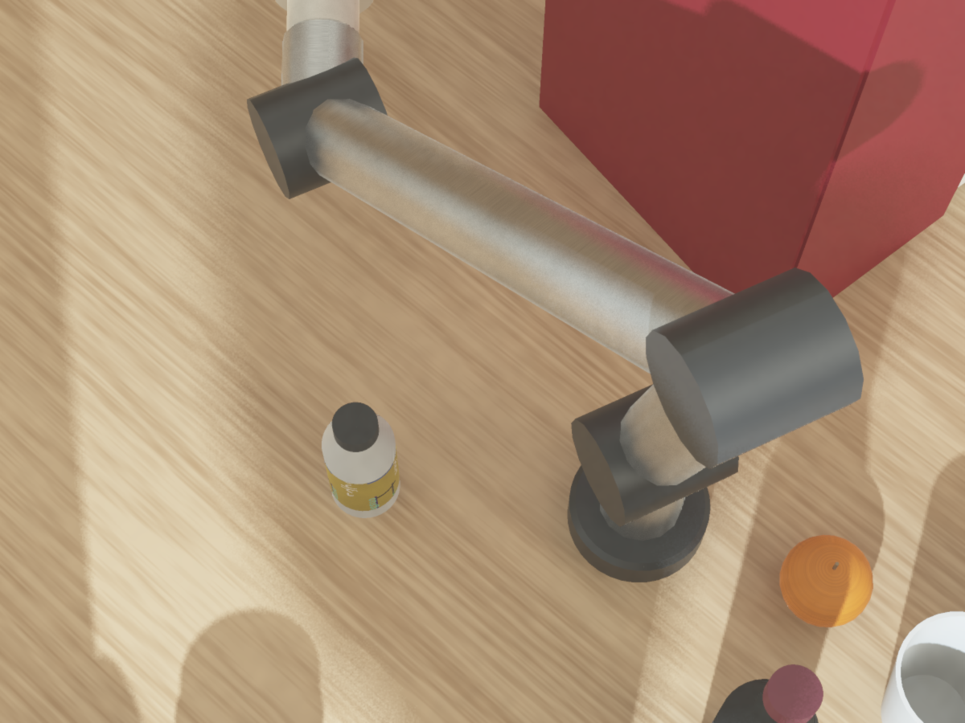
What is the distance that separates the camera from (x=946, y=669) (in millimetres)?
1139

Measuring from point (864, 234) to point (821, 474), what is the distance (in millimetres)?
172

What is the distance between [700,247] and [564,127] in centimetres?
15.7

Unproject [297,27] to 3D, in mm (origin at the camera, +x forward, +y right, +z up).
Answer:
(1188, -128, 232)

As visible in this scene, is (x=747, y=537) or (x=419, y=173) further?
(x=747, y=537)

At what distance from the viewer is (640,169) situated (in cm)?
125.3

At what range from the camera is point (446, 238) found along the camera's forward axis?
1017 mm

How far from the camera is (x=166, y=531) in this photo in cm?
119.8

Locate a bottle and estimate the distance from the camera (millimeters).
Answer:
(361, 461), 1120 millimeters

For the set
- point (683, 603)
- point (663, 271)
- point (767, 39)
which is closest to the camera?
point (663, 271)

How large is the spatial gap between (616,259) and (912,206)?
0.401m

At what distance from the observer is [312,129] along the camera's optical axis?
1139mm

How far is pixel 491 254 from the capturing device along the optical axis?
97.5 cm

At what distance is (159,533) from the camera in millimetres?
1198

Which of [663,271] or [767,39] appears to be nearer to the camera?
[663,271]

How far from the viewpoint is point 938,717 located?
1142mm

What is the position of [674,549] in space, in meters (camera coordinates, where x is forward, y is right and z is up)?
(1.157, 0.130, -0.127)

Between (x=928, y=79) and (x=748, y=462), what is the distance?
0.325 meters
